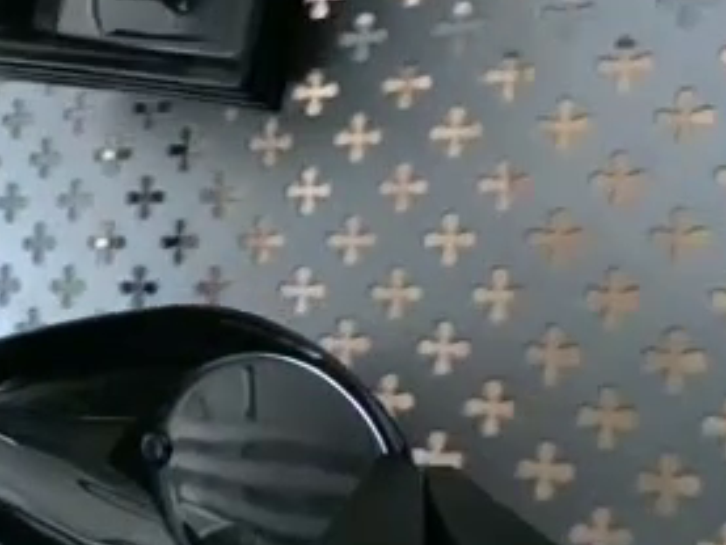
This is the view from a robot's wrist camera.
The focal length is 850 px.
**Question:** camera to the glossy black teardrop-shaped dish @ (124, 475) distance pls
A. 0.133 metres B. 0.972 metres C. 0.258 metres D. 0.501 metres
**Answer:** A

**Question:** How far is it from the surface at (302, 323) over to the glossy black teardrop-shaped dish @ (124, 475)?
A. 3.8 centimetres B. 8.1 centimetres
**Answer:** A

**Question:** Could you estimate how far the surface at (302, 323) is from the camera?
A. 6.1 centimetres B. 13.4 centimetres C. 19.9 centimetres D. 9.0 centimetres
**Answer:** B

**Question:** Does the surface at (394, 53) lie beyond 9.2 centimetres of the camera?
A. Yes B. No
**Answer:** A

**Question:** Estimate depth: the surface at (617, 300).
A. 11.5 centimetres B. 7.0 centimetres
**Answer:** A

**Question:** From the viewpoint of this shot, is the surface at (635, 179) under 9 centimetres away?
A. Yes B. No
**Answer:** B

